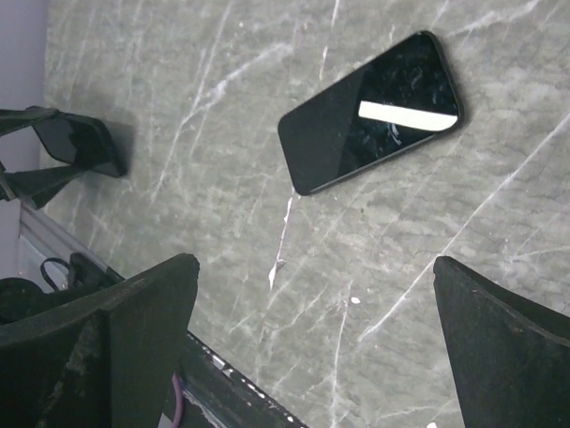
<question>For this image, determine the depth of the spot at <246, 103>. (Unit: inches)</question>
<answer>14.8 inches</answer>
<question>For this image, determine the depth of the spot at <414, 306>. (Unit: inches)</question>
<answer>11.2 inches</answer>
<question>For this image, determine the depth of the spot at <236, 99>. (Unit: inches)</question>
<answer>15.1 inches</answer>
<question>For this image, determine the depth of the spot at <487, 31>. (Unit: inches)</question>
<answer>9.4 inches</answer>
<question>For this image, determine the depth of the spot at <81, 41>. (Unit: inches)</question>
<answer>22.2 inches</answer>
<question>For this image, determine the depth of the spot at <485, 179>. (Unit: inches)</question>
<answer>9.7 inches</answer>
